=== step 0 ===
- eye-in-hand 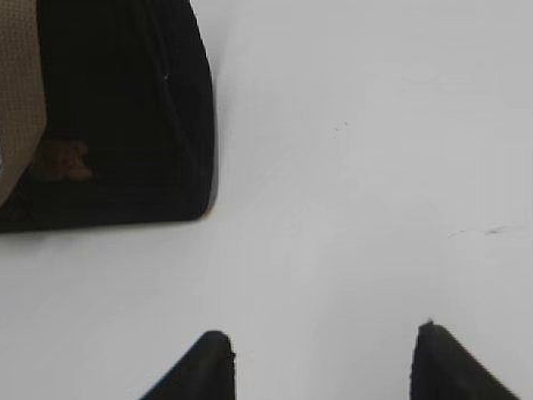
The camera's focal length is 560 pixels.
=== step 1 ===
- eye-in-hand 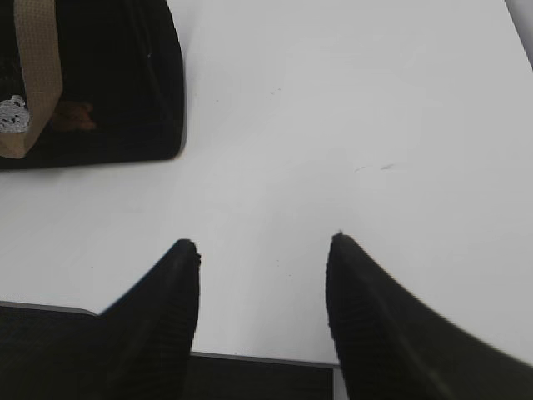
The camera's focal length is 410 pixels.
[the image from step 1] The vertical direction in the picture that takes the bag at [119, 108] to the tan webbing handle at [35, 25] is up.
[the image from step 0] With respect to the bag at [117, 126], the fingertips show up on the right side of the frame.
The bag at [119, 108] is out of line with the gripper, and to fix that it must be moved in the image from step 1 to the right.
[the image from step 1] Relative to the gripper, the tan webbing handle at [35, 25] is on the left.
